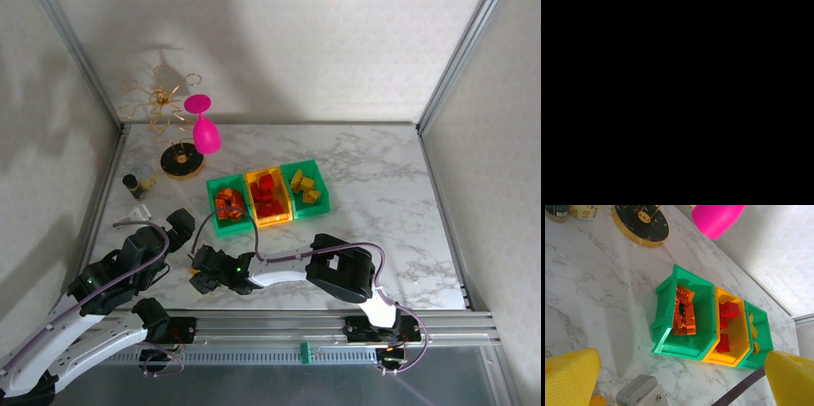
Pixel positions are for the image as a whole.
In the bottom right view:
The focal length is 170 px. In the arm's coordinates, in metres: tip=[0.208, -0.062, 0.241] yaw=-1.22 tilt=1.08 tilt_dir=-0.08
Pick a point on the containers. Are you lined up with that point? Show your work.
Containers: at (675, 351)
Where the gripper would land if lowered vertically: (593, 368)
Offset right in the image: about 0.138 m
Offset up in the image: about 0.036 m
Image right, in the arm's axes = (cos(yaw), sin(yaw)) = (cos(-1.22), sin(-1.22)) = (0.344, -0.939)
Image up, in the arm's axes = (-sin(yaw), cos(yaw)) = (0.939, 0.344)
Move = offset right * image right + offset up * image up = 0.138 * (0.344, -0.939) + 0.036 * (0.939, 0.344) = (0.081, -0.117) m
New position = tip + move = (0.208, -0.062) + (0.081, -0.117) = (0.289, -0.179) m
Distance to move = sqrt(0.081^2 + (-0.117)^2) = 0.142 m
Lined up (within 0.02 m)? 0.142 >= 0.02, so no
